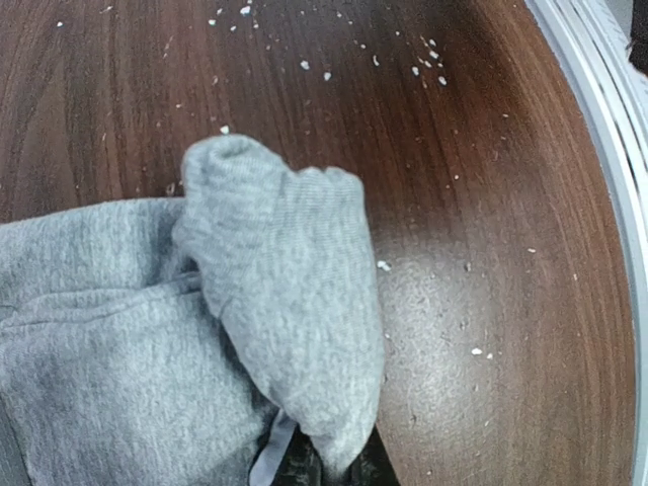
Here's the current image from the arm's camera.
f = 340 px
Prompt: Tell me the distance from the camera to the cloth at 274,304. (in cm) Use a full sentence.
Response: The camera sees the cloth at 274,304 at a depth of 6.3 cm.

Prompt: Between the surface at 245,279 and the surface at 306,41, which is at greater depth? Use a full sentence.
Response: Of the surface at 245,279 and the surface at 306,41, the more distant from the viewpoint is the surface at 306,41.

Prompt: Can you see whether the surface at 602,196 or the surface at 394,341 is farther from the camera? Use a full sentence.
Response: Comparing the surface at 602,196 with the surface at 394,341, the object at greater depth is the surface at 602,196.

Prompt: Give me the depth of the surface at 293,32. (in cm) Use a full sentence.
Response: The distance between the lens and the surface at 293,32 is 12.0 cm.

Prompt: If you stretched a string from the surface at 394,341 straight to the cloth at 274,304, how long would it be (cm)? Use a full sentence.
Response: The distance separating the surface at 394,341 and the cloth at 274,304 is roughly 6.2 cm.

